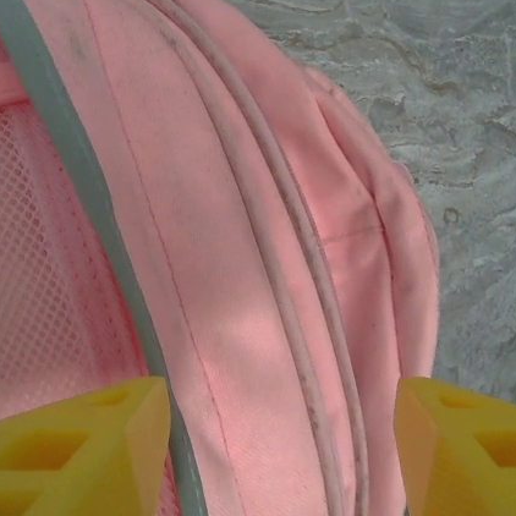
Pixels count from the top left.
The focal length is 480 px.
Is the bag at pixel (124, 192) left or right of the robot hand?
left
After going 3 centimeters forward, am I still short of the bag?
yes
Please report the up or down distance, in the wrist camera image, between the gripper's pointing line and the bag. Give it in centimeters.
up 2.6 centimeters
